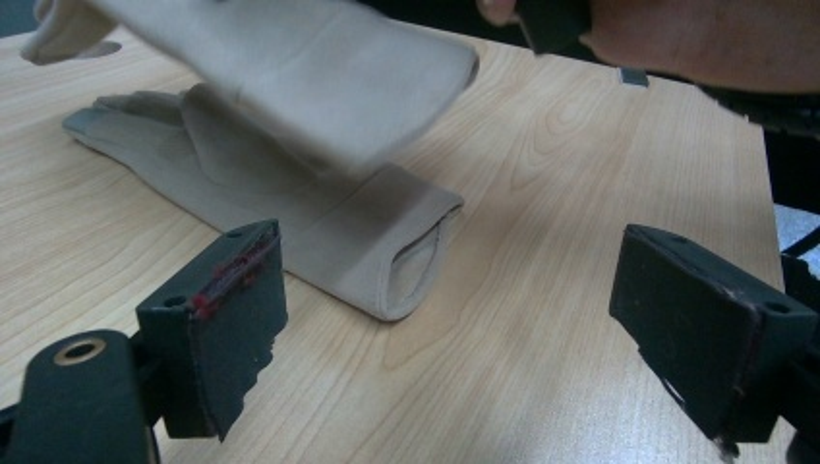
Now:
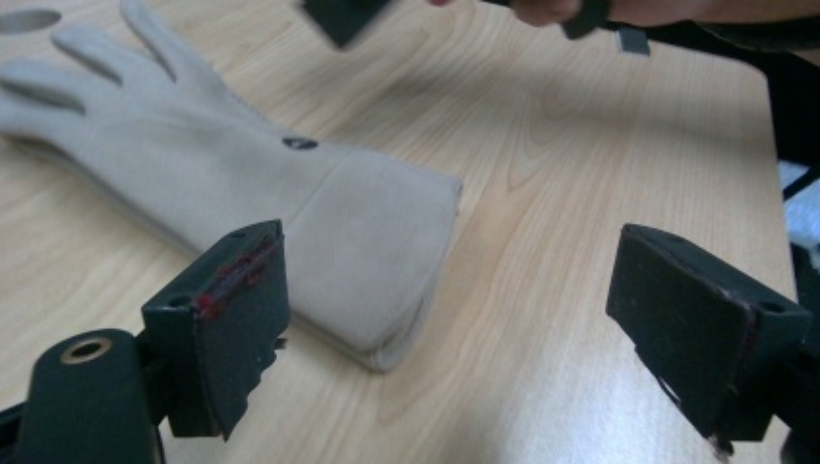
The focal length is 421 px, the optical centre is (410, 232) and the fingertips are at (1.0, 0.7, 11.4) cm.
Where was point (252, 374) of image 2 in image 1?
[277, 276]
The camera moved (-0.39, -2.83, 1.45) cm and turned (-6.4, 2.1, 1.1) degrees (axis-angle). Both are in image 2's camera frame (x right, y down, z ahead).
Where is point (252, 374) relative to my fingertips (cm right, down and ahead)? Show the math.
Same point in image 1: (277, 276)
Lens distortion: small
Without the rotation = (277, 276) rotated by (6.4, -2.1, -1.1) degrees = (261, 232)
Shift in y = 232 - 374 = -142 px
Pixels from centre = 232 - 232 = 0 px
Depth = (focal length · move down - pixels from centre · move ahead) / shift = (421 · (-2.83) - 0 · 1.45) / (-142) = (-1191.43 - 0) / (-142) = -1191.43 / (-142) = 8.4 cm
Right of the camera = (x - centre x) · depth / focal length = (252 - 410) · 8.4 / 421 = -3.2 cm
Down from the camera = (y - centre y) · depth / focal length = (374 - 232) · 8.4 / 421 = 2.8 cm
From the fingertips = (right, down, depth) - fingertips = (-3.2, 2.8, 8.4) - (1.0, 0.7, 11.4) = (-4.2, 2.1, -3.0) cm
Between the fingers? maybe
